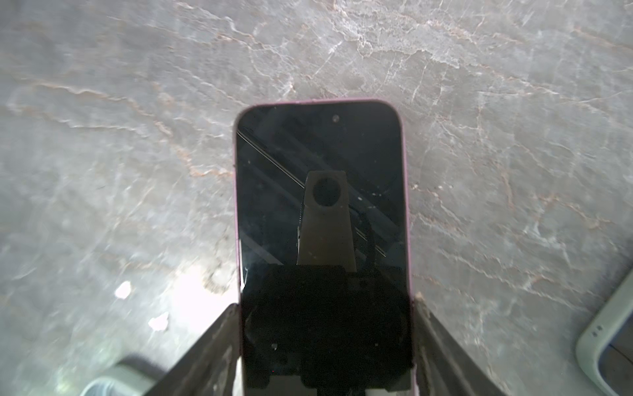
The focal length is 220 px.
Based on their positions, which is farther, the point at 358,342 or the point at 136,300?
the point at 136,300

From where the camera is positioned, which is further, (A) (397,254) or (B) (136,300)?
(B) (136,300)

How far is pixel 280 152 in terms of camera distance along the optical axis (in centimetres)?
9.3

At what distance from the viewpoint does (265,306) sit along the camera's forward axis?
0.294ft

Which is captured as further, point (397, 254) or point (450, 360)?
point (397, 254)

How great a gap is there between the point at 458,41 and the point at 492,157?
79 mm

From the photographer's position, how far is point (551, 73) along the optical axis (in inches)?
6.02

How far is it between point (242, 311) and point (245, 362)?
18 millimetres

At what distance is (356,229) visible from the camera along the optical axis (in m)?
0.093

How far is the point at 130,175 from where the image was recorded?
146 millimetres

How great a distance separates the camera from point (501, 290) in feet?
0.456

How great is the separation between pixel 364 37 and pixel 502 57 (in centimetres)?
9.6

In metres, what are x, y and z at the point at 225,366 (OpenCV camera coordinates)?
(-0.037, 0.061, 0.083)

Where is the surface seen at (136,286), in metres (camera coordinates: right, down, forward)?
(-0.118, 0.057, 0.140)

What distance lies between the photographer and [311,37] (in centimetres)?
15.6

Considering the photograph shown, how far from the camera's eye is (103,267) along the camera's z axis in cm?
14.1

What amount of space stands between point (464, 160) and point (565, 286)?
0.312ft
